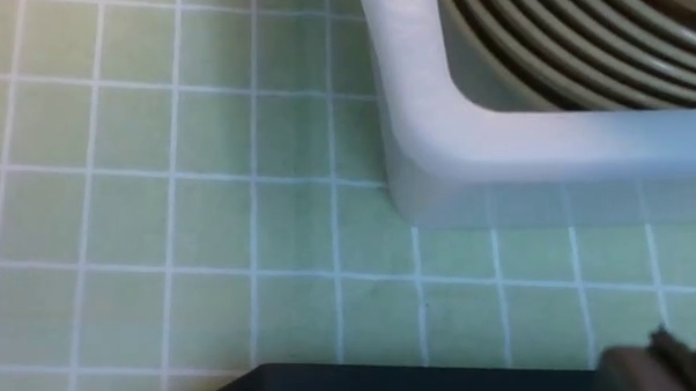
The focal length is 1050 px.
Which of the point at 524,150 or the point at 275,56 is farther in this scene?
the point at 275,56

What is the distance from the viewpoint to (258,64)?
511 mm

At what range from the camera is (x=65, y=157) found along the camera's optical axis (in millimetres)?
479

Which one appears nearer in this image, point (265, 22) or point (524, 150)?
point (524, 150)

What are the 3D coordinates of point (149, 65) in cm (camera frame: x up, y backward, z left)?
(6.3, -50.3, 9.6)

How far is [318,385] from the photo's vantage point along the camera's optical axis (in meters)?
0.429

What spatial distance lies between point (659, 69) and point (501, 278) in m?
0.135

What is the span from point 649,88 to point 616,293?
0.402ft

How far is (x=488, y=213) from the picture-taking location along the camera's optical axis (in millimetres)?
460

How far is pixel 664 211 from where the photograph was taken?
48.1 centimetres

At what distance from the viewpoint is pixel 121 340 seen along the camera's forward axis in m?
0.449

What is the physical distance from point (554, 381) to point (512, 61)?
13.3 centimetres

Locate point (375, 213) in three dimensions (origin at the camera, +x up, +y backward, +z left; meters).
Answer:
(-0.008, -0.489, -0.013)

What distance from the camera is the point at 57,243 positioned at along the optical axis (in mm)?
462

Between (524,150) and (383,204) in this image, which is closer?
(524,150)

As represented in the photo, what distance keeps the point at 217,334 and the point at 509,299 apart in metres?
0.133

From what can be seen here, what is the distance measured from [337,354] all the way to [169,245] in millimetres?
89

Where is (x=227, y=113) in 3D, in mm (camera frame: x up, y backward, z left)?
(39, -498, 58)

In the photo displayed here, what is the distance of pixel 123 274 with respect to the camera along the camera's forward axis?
0.461 meters

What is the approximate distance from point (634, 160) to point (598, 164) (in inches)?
0.49

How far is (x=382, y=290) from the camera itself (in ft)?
1.561
